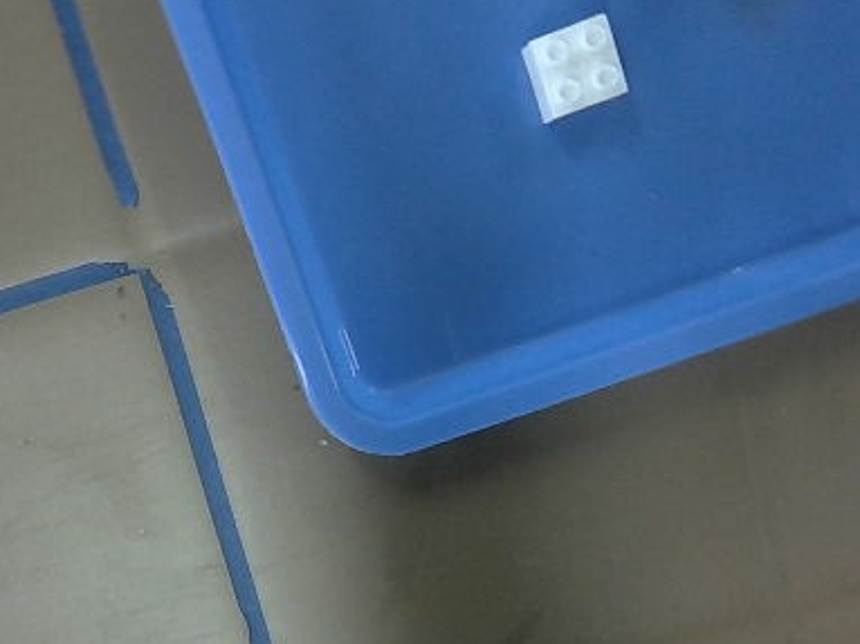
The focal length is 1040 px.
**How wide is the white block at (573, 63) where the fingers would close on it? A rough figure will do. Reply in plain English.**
35 millimetres

